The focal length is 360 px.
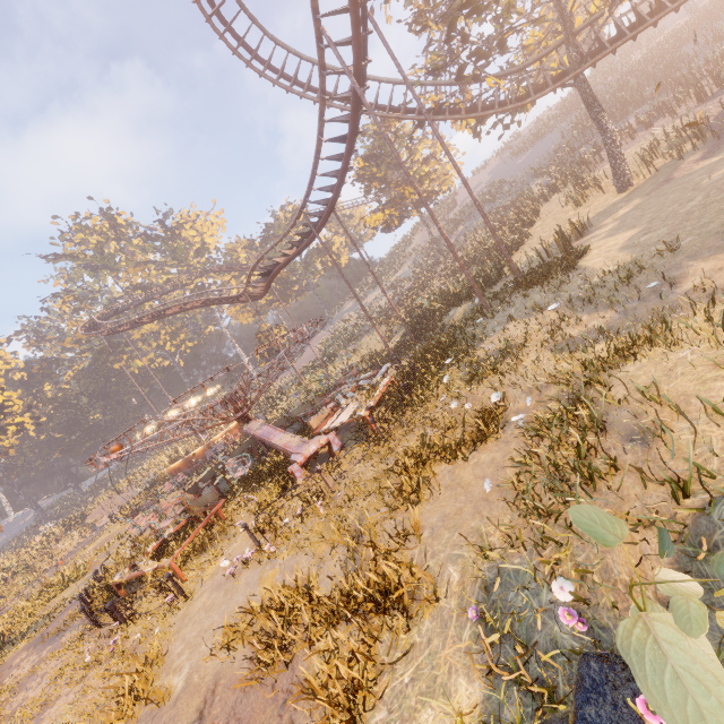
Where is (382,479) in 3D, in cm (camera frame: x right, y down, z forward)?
(44, 247, 762)

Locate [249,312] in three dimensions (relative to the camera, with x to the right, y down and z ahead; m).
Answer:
(-20.87, -9.12, 67.12)

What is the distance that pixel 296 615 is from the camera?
5.58m

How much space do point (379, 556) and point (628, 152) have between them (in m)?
30.7

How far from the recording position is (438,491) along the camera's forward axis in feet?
20.2

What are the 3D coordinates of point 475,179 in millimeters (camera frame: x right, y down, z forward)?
(20336, -32679, 64750)

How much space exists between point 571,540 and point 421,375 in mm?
8558

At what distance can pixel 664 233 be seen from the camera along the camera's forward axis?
33.3 feet

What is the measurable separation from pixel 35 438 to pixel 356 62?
78.9 meters

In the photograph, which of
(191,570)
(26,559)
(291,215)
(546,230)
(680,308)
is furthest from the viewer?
(291,215)

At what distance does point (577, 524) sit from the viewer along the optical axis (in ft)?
6.75

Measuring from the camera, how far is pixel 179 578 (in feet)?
29.6

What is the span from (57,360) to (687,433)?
93.6 m

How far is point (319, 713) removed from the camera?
413cm

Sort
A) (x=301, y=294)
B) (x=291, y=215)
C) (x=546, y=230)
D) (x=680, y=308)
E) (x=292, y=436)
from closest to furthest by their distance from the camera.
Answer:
1. (x=680, y=308)
2. (x=292, y=436)
3. (x=546, y=230)
4. (x=291, y=215)
5. (x=301, y=294)

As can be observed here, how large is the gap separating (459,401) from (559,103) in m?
69.9

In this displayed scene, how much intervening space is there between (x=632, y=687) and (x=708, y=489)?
1569 mm

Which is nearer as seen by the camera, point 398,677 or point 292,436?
point 398,677

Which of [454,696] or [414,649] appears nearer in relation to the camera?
[454,696]

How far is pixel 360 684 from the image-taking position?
379 centimetres

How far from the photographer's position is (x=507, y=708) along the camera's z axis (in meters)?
3.02

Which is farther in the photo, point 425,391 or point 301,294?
point 301,294

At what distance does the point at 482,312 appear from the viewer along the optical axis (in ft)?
44.4
